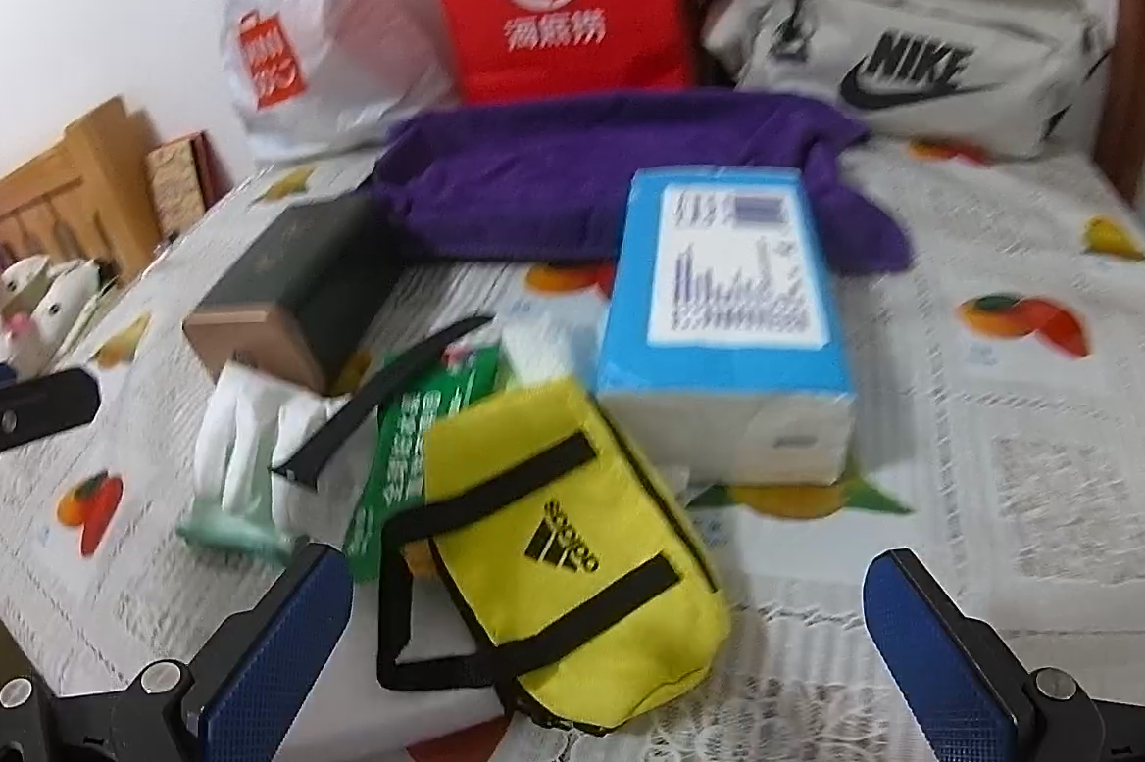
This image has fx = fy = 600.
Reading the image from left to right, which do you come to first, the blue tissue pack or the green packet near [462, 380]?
the green packet
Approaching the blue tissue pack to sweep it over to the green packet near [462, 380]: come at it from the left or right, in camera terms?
right
